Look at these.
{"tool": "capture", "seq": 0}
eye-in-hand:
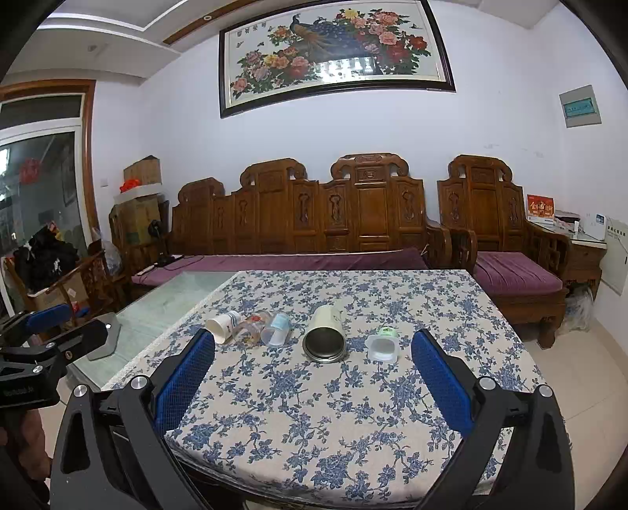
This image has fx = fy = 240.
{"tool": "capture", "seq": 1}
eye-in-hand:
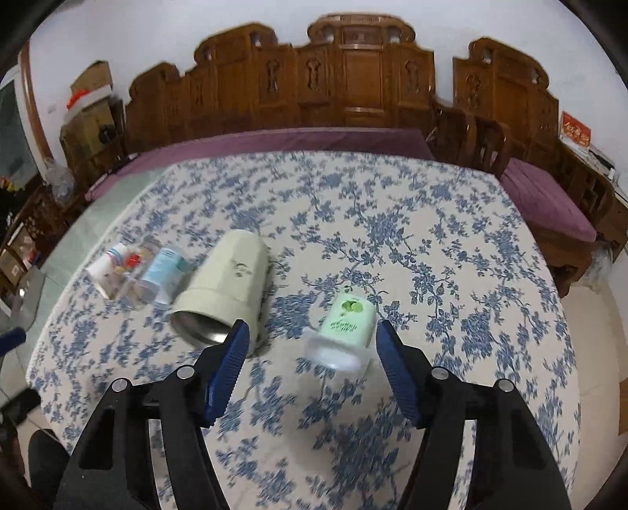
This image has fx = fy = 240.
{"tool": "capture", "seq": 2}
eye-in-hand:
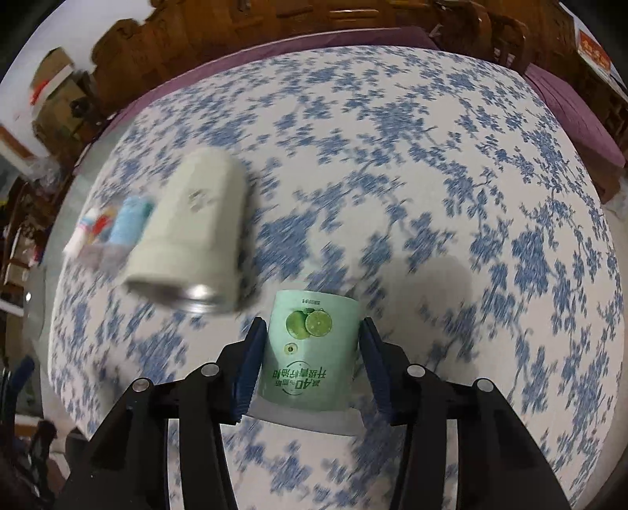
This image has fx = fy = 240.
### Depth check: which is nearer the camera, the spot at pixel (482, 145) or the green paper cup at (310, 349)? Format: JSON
{"value": "green paper cup at (310, 349)"}

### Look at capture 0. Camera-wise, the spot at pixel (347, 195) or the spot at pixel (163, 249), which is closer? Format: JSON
{"value": "spot at pixel (347, 195)"}

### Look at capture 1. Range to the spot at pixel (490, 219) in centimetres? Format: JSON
{"value_cm": 36.8}

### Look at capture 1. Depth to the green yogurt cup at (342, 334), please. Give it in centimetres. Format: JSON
{"value_cm": 20.2}

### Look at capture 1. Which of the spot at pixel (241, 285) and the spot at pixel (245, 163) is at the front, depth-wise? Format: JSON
{"value": "spot at pixel (241, 285)"}

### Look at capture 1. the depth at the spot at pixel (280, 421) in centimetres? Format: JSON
{"value_cm": 19.7}

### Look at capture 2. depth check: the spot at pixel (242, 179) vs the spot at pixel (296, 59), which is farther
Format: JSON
{"value": "spot at pixel (296, 59)"}

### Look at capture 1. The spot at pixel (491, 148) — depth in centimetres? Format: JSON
{"value_cm": 55.6}

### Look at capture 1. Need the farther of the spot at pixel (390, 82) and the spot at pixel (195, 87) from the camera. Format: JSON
{"value": "spot at pixel (195, 87)"}

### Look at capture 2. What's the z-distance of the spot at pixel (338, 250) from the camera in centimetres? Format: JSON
{"value_cm": 19.6}

